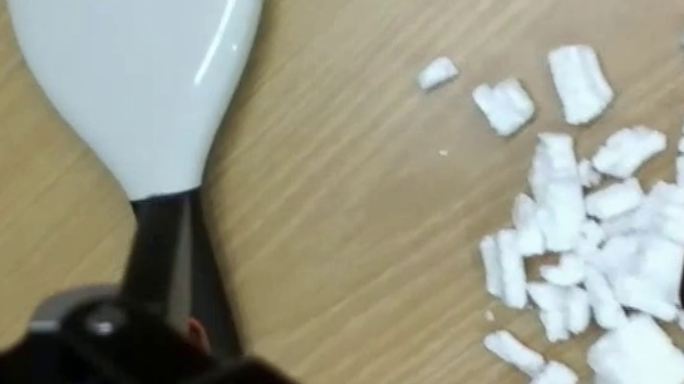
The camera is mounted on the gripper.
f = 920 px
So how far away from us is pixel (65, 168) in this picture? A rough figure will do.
Around 19 inches
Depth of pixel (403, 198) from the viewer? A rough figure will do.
Around 17 inches
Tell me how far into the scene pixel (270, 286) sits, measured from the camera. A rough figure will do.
Around 18 inches
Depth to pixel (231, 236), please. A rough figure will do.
Around 18 inches
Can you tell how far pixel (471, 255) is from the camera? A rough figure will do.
Around 16 inches
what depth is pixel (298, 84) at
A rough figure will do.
Around 17 inches
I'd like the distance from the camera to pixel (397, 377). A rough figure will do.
Around 17 inches
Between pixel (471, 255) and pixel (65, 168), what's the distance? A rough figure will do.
Around 8 inches
